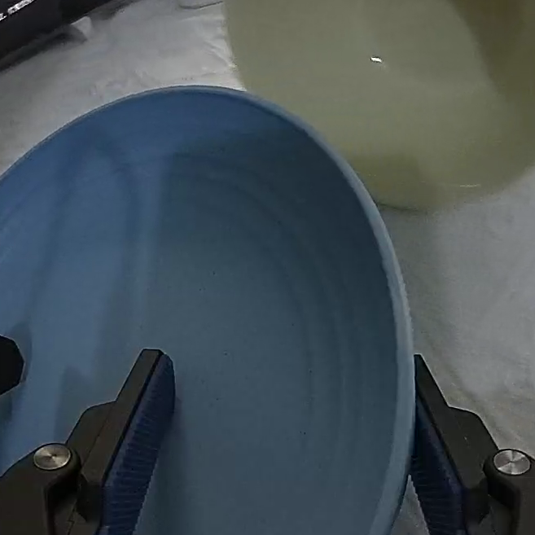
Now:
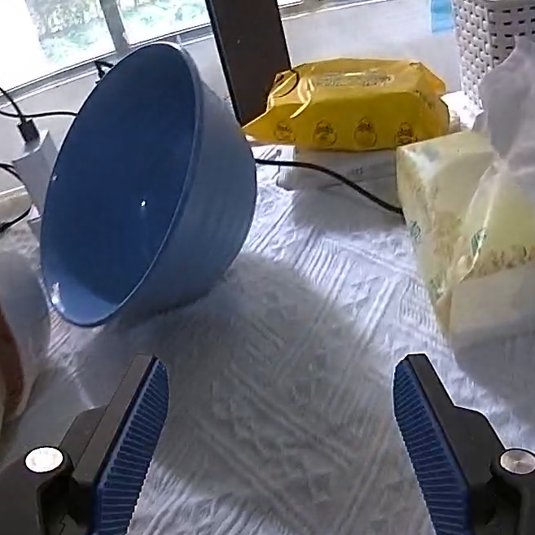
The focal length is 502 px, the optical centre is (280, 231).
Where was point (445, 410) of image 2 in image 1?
on the gripper
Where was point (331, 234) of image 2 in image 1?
out of view
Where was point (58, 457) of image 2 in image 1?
on the gripper
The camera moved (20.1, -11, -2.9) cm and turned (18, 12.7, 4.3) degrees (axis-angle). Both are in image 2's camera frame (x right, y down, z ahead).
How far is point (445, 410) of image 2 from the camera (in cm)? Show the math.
Match in image 1: it moves with the camera, so can't triangulate
Estimated depth ≈ 9.0 cm
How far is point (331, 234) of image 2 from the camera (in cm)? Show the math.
Match in image 1: out of view, so can't triangulate
Estimated depth ≈ 32.6 cm
